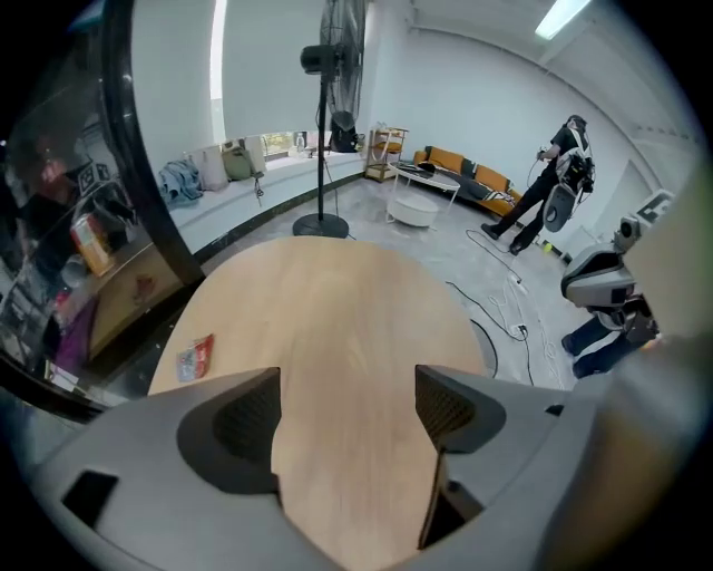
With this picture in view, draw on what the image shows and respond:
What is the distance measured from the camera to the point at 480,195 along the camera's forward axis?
5.987 feet

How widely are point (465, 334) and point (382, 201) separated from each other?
1768 mm

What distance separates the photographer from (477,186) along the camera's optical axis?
5.962 ft

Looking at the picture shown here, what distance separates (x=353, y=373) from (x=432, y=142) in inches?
131.93

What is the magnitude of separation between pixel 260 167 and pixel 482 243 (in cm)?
203.6

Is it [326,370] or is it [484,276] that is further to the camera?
[484,276]

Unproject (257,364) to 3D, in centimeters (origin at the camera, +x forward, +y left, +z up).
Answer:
(18.6, 11.9, -9.8)

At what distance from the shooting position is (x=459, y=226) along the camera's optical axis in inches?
61.85

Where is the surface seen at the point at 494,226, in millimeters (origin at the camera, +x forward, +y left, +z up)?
(1597, -1699, 722)

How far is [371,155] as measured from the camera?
1.956 m

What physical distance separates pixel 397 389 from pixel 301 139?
1.874 m

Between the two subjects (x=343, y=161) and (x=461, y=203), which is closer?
(x=343, y=161)

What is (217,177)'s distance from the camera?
67.5 cm

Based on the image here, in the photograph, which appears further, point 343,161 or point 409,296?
point 343,161

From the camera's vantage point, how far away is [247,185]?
875 millimetres

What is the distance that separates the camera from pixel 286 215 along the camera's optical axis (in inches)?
50.64

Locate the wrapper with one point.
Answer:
(194, 358)

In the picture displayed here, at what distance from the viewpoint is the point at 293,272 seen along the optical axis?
293 millimetres
